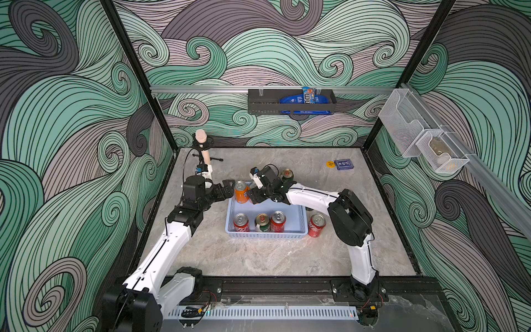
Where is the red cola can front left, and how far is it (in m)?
(241, 221), 0.809 m
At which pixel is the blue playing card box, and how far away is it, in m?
(346, 163), 1.133 m
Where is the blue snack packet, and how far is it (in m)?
(309, 95), 0.919 m
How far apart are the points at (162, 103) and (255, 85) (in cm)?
49.5
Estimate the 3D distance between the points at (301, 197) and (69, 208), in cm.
69.0
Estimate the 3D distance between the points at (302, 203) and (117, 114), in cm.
77.9
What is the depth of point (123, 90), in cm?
82.1
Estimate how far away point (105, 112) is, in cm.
73.1
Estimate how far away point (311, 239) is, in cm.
87.7
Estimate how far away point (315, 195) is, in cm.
60.1
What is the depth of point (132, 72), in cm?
88.2
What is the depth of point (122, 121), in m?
0.810
